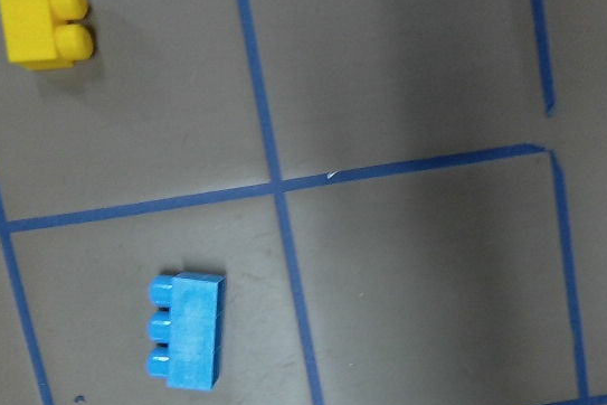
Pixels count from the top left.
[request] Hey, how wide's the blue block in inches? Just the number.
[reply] 2.4
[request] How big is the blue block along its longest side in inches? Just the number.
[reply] 3.8
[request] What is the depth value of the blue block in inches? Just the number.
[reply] 16.8
